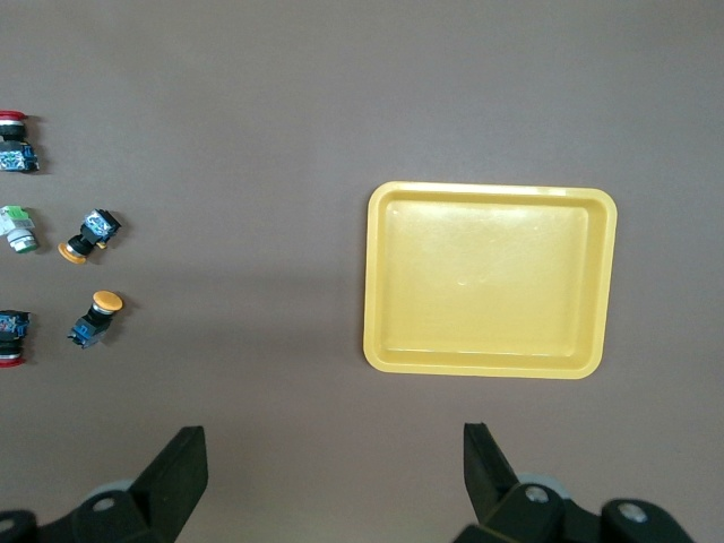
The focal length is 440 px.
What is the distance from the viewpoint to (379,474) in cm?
66.5

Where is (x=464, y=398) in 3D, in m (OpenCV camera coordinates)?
(0.147, 0.186, 0.647)

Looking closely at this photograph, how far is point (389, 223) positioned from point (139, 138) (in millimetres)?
370

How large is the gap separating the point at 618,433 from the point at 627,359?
11.6 cm

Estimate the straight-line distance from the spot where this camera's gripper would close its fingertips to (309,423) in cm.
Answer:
52.6

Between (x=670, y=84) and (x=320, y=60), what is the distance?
47.2cm

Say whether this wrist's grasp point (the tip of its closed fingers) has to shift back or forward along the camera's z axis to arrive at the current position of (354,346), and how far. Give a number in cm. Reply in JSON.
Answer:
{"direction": "forward", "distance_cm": 47.7}

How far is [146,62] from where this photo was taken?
1.953 ft

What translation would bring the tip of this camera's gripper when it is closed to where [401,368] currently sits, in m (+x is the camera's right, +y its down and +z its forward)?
(0.062, 0.074, 0.452)

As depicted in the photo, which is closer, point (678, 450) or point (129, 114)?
point (129, 114)

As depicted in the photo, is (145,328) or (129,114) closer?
(129,114)

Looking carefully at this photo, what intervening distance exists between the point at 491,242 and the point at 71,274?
0.610 meters

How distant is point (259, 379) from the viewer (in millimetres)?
650

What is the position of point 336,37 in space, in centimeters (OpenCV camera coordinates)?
(-3.8, -31.7, 58.6)

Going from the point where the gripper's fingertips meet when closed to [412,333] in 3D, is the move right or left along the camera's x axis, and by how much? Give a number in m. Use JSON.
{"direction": "right", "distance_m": 0.080}

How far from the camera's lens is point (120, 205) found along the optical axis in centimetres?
62.2

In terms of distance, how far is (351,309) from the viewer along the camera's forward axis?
63.4 cm

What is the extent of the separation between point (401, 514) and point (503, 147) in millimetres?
567

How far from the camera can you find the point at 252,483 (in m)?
0.672

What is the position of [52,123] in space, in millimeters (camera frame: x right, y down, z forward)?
(-438, -210, 609)

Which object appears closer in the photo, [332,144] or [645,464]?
[332,144]

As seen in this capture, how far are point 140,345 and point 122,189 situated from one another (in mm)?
229

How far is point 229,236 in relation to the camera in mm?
624

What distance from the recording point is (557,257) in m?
0.618

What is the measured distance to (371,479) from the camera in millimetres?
667
